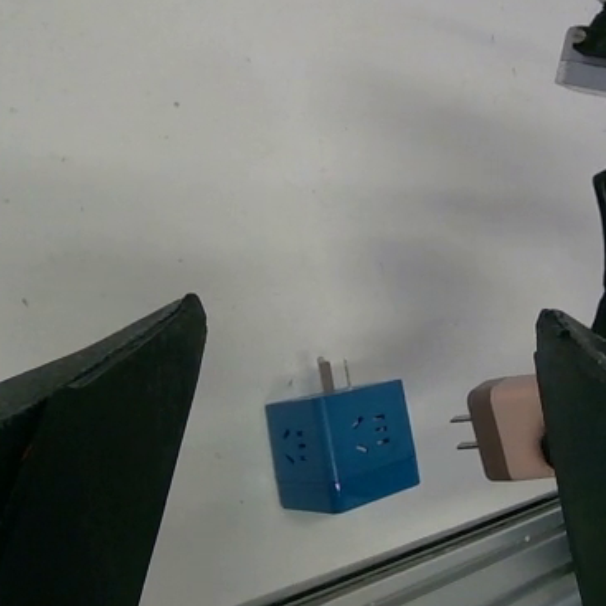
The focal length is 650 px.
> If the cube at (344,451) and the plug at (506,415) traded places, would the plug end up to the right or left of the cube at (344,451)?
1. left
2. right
1. left
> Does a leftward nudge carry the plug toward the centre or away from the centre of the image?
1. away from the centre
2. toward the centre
2. toward the centre
